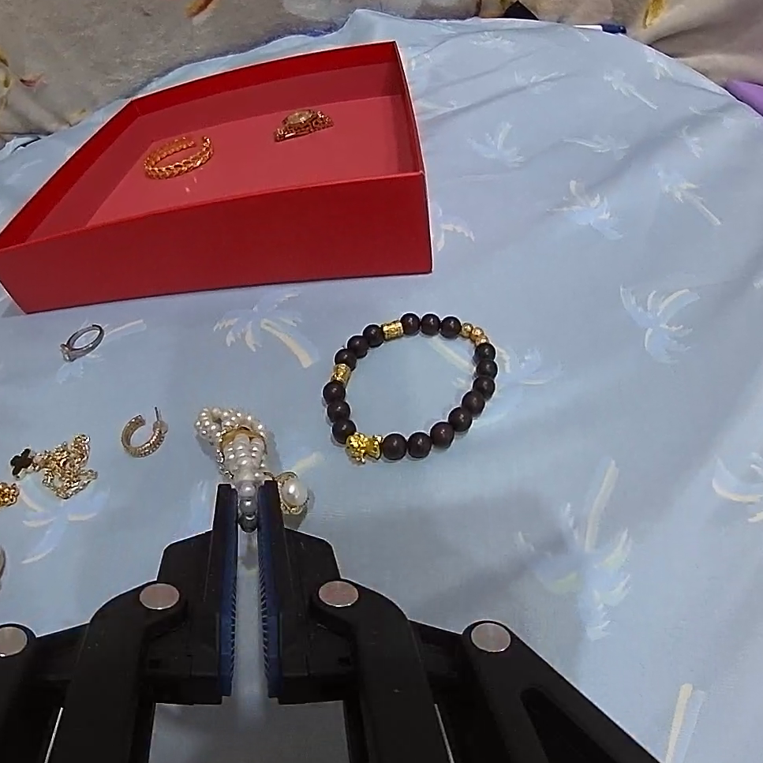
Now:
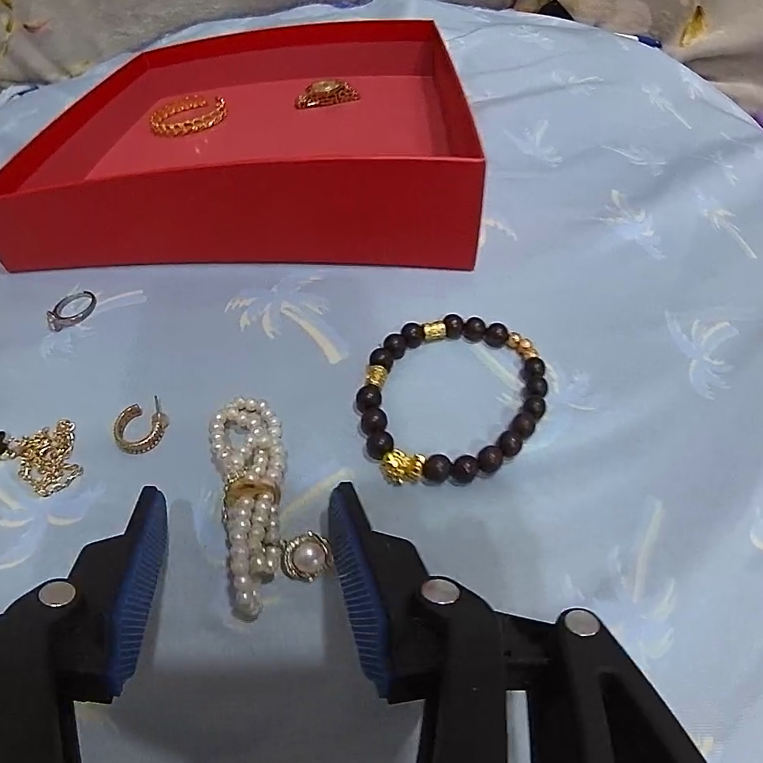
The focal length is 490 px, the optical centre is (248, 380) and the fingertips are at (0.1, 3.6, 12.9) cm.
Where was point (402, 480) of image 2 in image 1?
[364, 458]
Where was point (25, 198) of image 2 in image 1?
[36, 245]
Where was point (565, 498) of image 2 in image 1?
[517, 464]
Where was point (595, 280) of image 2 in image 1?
[549, 267]
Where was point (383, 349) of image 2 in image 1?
[346, 350]
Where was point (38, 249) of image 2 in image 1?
[50, 291]
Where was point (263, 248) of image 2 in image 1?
[243, 274]
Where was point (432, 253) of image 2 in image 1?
[391, 261]
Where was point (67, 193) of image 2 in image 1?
[73, 238]
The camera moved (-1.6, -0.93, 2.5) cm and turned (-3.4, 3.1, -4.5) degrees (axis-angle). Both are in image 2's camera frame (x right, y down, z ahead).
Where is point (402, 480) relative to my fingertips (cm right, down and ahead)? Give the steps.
In image 1: (364, 458)
Lens distortion: small
Without the rotation = (364, 458) rotated by (3.4, -3.1, 4.5) degrees = (330, 435)
Shift in x = 330 - 402 = -72 px
Pixels from centre = 330 - 248 = 82 px
Depth = (focal length * move right - pixels from centre * move ahead) / shift = (490 * (-1.6) - 82 * 2.5) / (-72) = (-784 - 205) / (-72) = -989 / (-72) = 13.7 cm
Right of the camera ≈ 4.5 cm
Down from the camera ≈ 2.9 cm
From the fingertips = (right, down, depth) - fingertips = (4.5, 2.9, 13.7) - (0.1, 3.6, 12.9) = (4.4, -0.7, 0.8) cm
Between the fingers? maybe
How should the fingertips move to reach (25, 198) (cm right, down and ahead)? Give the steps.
In image 1: (36, 245)
Lens distortion: too large to triangulate
Depth by eye ≈ 19.9 cm
Right of the camera ≈ -10.3 cm
Down from the camera ≈ -8.4 cm
From the fingertips = (right, down, depth) - fingertips = (-10.3, -8.4, 19.9) - (0.1, 3.6, 12.9) = (-10.4, -12.0, 7.0) cm
Between the fingers? no
